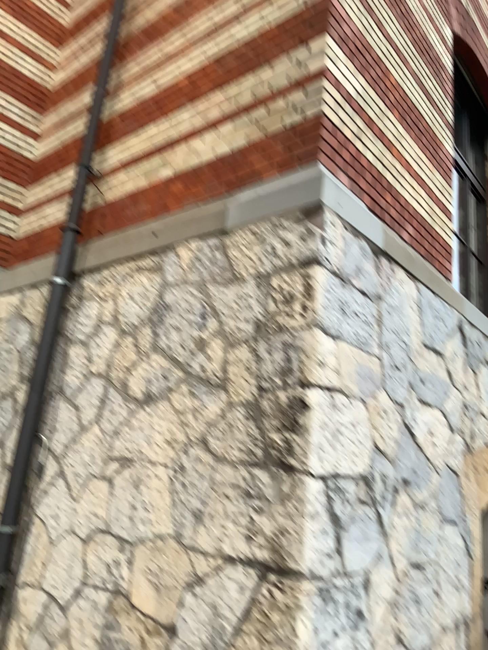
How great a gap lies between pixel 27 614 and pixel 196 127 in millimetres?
3046

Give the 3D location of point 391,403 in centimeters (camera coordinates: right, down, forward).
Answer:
(78, 45, 284)

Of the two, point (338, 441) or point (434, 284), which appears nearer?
point (338, 441)

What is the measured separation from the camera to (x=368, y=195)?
3.15 m

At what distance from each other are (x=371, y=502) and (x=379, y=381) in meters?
0.60

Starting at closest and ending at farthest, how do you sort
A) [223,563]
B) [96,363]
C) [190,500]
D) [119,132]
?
[223,563], [190,500], [96,363], [119,132]

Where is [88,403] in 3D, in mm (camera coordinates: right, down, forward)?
(-923, 514, 3232)

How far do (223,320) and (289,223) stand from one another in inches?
22.6

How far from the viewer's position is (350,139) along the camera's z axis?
305 cm

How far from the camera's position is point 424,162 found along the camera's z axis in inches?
155

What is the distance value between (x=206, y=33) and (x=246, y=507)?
3.16m

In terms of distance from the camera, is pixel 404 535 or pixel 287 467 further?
pixel 404 535

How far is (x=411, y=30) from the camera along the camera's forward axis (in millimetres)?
4074

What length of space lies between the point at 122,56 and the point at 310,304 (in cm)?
314

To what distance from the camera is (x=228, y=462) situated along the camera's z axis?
2.41 metres

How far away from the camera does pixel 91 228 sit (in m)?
3.88

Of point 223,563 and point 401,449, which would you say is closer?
point 223,563

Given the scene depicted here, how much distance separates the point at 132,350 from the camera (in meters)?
3.08

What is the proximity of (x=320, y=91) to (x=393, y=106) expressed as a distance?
924 millimetres

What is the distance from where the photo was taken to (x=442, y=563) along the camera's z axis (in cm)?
312

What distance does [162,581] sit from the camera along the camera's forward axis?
8.03 feet

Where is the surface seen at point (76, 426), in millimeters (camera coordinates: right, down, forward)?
(-1011, 658, 3268)

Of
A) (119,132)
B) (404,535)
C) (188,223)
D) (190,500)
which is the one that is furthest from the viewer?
(119,132)
